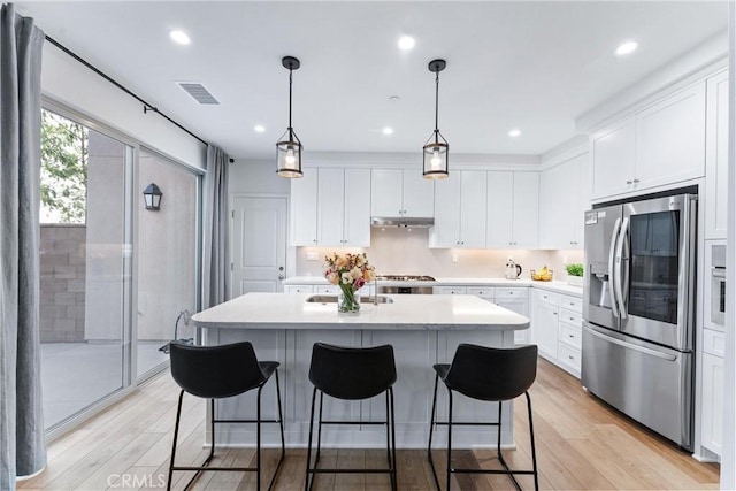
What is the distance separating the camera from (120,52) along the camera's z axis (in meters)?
2.39

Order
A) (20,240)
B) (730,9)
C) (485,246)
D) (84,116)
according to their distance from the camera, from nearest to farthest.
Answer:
(730,9) < (20,240) < (84,116) < (485,246)

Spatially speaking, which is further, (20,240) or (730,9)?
(20,240)

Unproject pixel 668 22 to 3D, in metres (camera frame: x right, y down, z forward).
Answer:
(1.76, -1.30, 2.02)

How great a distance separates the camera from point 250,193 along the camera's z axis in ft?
17.1

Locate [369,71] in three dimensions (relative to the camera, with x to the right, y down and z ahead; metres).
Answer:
(0.01, -1.29, 2.58)

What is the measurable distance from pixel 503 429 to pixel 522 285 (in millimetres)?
2532

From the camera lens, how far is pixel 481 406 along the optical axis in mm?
2355

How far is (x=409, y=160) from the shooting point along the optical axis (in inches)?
191

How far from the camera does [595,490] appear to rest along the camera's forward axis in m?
1.96

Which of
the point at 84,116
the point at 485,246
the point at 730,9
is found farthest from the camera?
the point at 485,246

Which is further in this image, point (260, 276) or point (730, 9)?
point (260, 276)

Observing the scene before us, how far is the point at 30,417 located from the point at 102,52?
2354 millimetres

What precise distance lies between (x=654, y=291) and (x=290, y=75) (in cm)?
312

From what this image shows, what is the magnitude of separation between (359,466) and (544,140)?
4025 mm

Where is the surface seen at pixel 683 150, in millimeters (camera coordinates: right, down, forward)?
(2187, -661, 2398)

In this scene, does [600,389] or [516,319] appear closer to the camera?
[516,319]

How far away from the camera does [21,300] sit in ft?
6.38

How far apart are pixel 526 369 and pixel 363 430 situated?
1176 millimetres

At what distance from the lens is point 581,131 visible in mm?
3422

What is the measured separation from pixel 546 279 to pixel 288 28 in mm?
4399

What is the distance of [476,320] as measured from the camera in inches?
84.6

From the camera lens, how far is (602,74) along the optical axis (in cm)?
260
